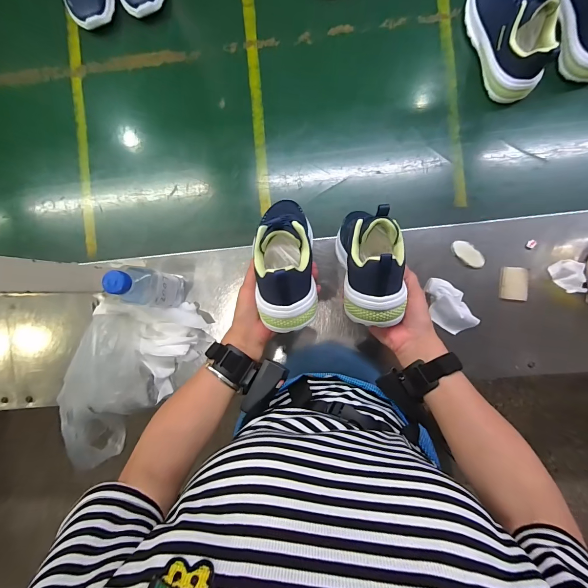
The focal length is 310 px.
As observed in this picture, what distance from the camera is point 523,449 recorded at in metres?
0.30

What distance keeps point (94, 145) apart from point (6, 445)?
4.834 ft

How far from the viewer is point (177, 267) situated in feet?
1.88

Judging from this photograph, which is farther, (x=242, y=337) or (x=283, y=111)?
(x=283, y=111)

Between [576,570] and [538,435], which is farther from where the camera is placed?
[538,435]

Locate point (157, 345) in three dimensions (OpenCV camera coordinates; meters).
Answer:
(-0.237, 0.090, 0.542)

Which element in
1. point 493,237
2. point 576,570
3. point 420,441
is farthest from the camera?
point 493,237

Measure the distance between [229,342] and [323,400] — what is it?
0.479 ft

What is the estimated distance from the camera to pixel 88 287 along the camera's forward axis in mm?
457

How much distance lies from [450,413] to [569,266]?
1.191 ft

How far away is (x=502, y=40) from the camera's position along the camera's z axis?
487mm

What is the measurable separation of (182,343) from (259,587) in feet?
1.37

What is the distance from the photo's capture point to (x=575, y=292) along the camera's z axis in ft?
1.68

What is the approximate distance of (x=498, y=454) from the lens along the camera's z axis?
12.02 inches

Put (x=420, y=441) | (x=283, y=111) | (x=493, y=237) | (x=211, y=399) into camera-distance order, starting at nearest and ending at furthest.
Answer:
(x=211, y=399) → (x=420, y=441) → (x=493, y=237) → (x=283, y=111)

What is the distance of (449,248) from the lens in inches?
20.90

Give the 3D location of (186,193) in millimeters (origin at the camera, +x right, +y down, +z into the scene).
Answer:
(-204, -191, 594)

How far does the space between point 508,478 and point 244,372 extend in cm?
29.3

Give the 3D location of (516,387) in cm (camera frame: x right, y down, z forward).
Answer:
(84.8, 35.7, 118.7)

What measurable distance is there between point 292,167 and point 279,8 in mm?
284

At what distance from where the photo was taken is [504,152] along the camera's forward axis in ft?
1.80

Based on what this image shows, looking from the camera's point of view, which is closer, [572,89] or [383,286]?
[383,286]

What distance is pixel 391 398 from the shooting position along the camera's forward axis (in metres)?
0.41
